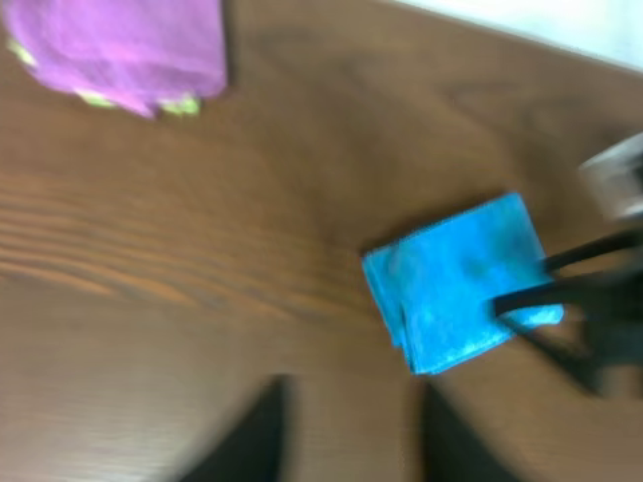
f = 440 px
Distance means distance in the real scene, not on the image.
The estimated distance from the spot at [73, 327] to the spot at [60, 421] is 6.4 cm.
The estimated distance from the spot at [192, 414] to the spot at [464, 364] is 22.6 cm.
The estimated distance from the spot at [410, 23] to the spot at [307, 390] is 38.8 cm.
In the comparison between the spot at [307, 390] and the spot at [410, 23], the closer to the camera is the spot at [307, 390].
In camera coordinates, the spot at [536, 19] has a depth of 48.3 cm.
